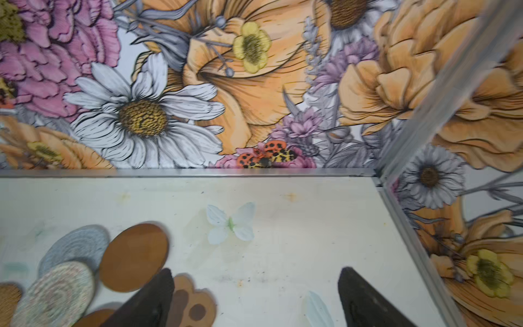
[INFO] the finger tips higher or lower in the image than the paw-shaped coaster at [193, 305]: higher
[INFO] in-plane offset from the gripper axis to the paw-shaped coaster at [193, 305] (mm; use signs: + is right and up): (-93, -206)
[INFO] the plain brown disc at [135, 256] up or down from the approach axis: down
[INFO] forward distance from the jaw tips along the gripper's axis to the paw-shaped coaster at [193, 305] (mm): 103
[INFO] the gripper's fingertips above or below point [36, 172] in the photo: below
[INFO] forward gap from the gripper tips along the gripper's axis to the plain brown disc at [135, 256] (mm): 168
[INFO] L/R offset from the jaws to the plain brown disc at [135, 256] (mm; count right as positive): -211
